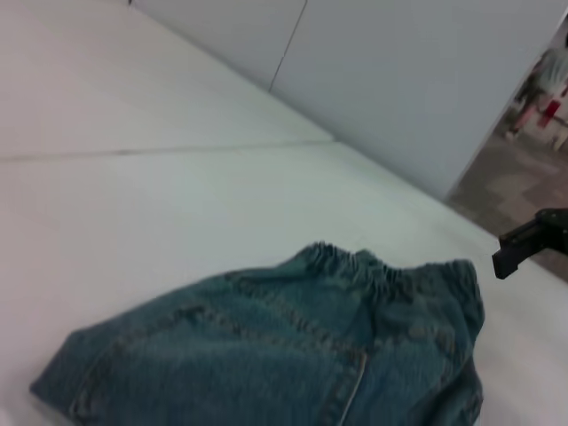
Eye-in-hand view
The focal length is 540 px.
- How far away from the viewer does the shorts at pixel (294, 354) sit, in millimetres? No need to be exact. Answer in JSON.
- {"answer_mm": 314}
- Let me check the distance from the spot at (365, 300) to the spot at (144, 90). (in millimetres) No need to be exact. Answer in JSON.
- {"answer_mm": 444}
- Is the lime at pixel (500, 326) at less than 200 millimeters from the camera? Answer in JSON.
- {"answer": null}
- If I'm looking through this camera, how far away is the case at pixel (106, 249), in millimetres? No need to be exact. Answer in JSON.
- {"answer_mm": null}
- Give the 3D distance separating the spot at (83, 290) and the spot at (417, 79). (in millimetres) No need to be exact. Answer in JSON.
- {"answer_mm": 649}
